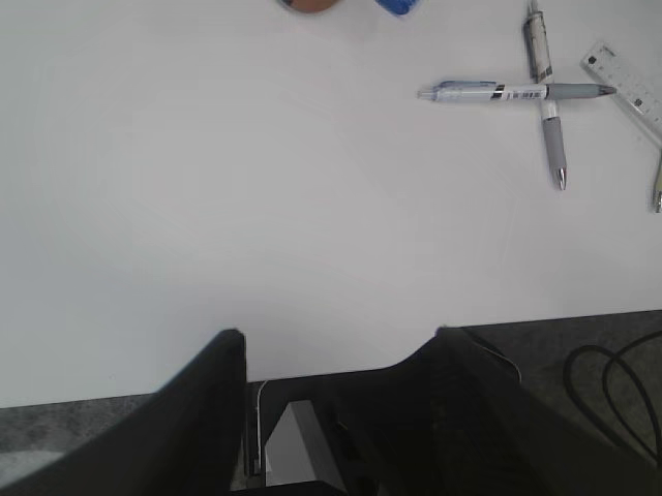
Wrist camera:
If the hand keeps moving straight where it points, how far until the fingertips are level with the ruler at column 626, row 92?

32.4 centimetres

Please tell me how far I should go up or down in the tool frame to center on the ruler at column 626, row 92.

up by 2.9 centimetres

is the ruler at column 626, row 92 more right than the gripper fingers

yep

